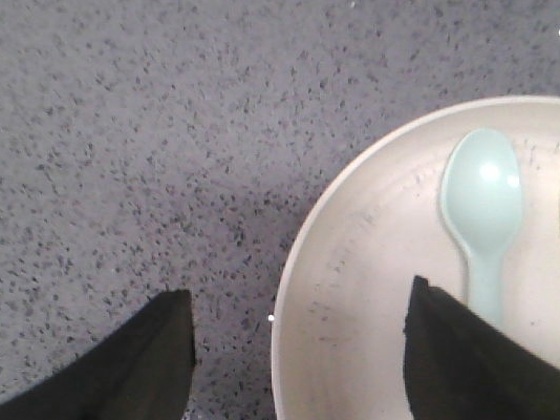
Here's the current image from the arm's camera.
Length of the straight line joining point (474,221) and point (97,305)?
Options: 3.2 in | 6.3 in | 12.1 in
6.3 in
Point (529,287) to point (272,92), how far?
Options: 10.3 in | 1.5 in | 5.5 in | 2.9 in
5.5 in
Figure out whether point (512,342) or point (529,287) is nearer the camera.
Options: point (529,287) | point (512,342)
point (512,342)
